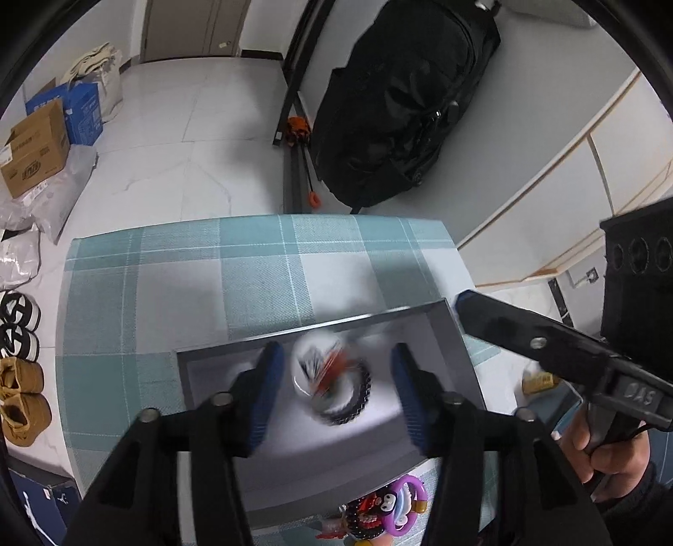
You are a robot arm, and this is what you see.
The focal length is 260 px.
- Which one is farther, camera-wise: point (258, 455) or point (158, 105)?
A. point (158, 105)
B. point (258, 455)
- A
- How far are point (258, 455) and point (340, 489) from each other?
A. 12.3 centimetres
B. 5.9 centimetres
- B
- Could you estimate how far point (427, 186) is from the camera?
A. 45.0 centimetres
B. 19.5 centimetres
C. 29.6 centimetres
- A
- point (340, 489) vs point (477, 148), which is further away
A. point (477, 148)
B. point (340, 489)
- A
- Estimate the distance between the camera and point (453, 128).
A. 36.0 centimetres
B. 24.8 centimetres
C. 17.0 centimetres
- A
- What's the range from the camera to point (425, 377)?
A. 5.6 centimetres
B. 8.9 centimetres
- B
- Estimate the real-world distance between point (477, 148) and point (427, 186).
A. 55.3 centimetres
B. 6.6 centimetres
C. 13.4 centimetres
D. 27.3 centimetres
- C
